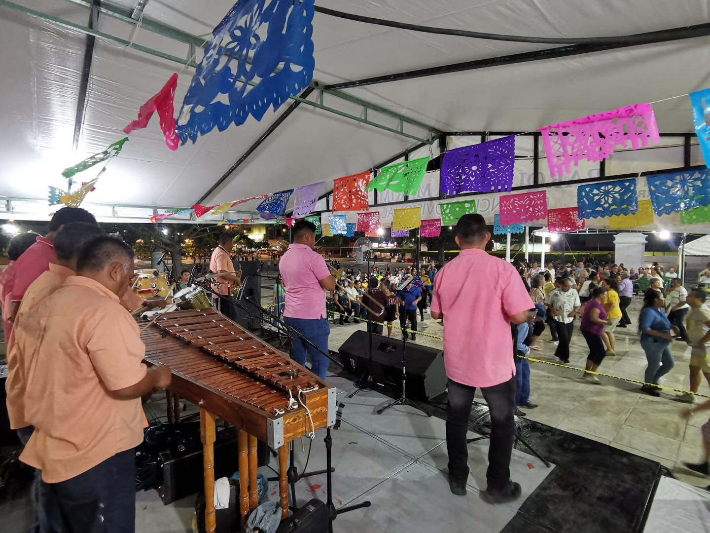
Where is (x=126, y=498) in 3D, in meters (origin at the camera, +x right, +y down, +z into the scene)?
(-1.11, 1.13, 1.72)

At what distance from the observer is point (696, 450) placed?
3.55 m

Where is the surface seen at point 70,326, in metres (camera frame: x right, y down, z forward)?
(-1.16, 0.24, 1.43)

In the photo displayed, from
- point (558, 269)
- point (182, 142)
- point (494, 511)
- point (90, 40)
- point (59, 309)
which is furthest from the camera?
point (558, 269)

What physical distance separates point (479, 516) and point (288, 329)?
2.15m

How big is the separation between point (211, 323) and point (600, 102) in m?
6.04

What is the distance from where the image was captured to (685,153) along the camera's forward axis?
5918mm

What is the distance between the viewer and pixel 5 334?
2.47m

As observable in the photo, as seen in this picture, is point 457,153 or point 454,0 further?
point 457,153

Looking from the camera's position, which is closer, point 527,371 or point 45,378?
point 45,378

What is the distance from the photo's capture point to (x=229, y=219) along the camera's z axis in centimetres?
1198

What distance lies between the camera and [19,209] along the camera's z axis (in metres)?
8.66

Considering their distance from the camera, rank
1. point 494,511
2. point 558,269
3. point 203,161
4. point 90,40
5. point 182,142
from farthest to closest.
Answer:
point 558,269 > point 203,161 > point 90,40 > point 182,142 > point 494,511

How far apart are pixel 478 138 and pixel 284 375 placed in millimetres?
7708

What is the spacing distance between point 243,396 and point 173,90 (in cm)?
329

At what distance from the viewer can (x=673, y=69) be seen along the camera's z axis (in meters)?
4.04

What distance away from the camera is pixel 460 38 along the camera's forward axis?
3898 mm

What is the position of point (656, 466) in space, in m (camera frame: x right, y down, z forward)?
(2.62, 1.73, 3.06)

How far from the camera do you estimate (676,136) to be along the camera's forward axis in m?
6.02

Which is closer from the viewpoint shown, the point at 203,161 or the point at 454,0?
the point at 454,0

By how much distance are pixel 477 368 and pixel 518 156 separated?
6.68 metres

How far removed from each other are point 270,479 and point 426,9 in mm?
4396

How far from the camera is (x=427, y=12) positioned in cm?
335
